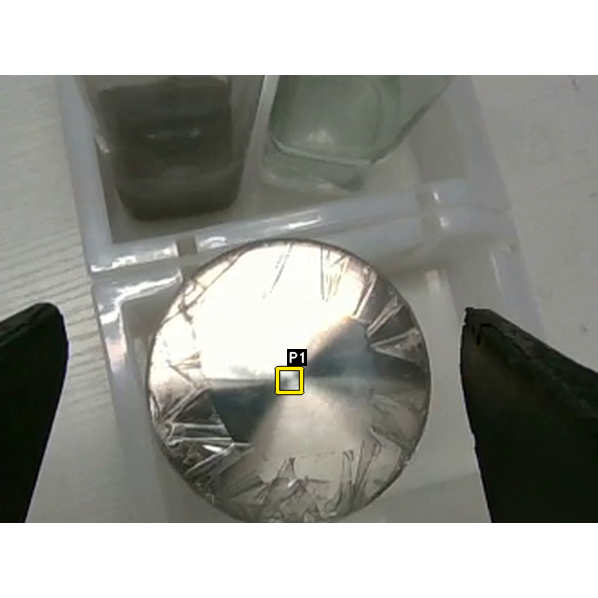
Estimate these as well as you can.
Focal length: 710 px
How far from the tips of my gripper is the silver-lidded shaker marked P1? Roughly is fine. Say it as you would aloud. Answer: Three centimetres
